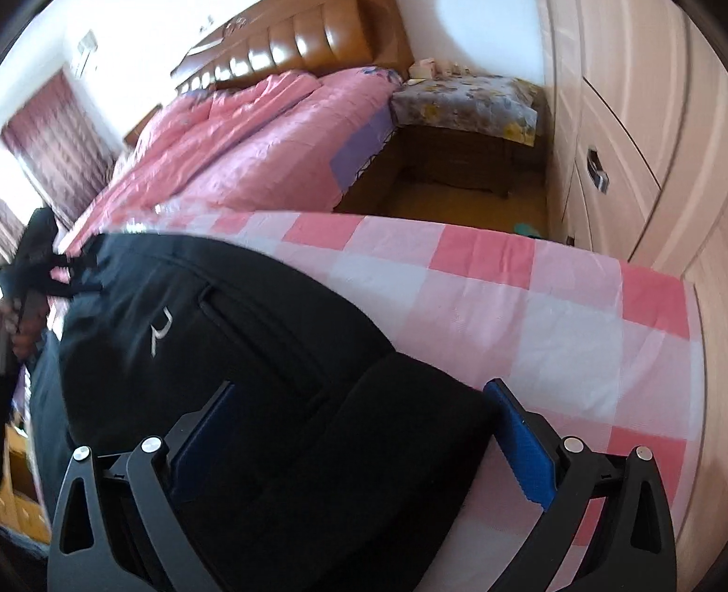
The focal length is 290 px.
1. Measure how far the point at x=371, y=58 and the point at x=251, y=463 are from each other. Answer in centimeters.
approximately 141.1 cm
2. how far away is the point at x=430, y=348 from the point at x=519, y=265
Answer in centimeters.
approximately 7.1 cm
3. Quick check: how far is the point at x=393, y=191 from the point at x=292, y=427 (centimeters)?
approximately 125.6 cm
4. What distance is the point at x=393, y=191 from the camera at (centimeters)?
approximately 124.7 cm
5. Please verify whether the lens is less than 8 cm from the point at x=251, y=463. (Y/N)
N
